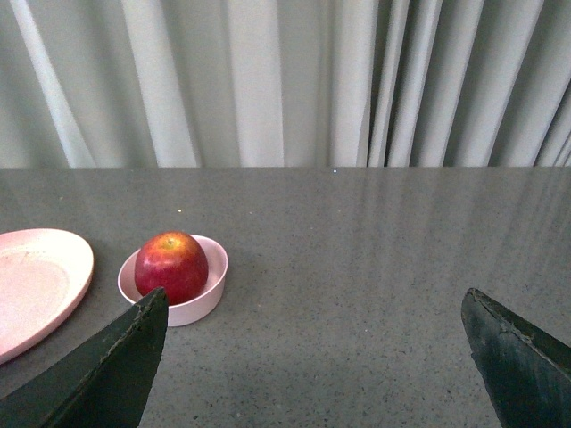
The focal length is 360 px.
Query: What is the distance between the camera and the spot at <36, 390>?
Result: Around 6.3 centimetres.
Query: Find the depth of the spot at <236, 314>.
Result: Its depth is about 39.4 centimetres.
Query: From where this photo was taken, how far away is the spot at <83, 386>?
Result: Close to 6.4 centimetres.
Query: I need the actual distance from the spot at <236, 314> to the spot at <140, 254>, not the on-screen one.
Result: It's about 12.3 centimetres.
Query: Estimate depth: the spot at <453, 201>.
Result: Approximately 60.3 centimetres.
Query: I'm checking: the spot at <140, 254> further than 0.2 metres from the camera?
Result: yes
